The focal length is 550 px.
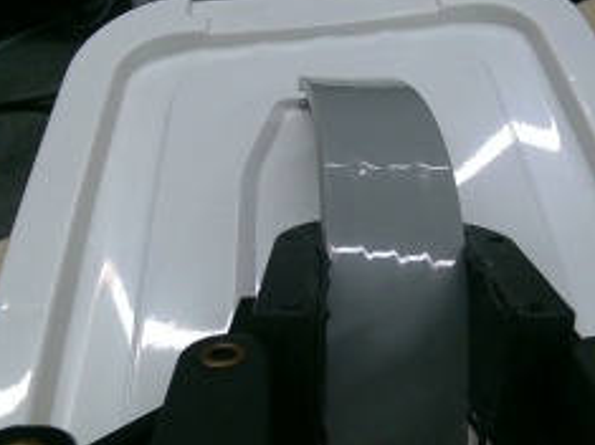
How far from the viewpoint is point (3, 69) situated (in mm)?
1747

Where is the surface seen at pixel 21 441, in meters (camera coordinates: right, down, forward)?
(-0.029, 0.023, 0.060)

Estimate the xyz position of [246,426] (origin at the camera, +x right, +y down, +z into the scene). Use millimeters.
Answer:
(-5, 22, 58)

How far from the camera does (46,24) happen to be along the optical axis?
188.2 cm

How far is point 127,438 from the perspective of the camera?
6.9 centimetres

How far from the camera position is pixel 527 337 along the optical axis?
7.3 centimetres

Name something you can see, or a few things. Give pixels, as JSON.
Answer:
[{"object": "grey strap handle", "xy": [386, 180]}]

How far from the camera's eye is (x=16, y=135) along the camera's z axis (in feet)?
5.01

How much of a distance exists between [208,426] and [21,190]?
147.9cm

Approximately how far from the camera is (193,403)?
0.204ft

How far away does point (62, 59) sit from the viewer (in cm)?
174.0

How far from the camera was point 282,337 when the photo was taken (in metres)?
0.08
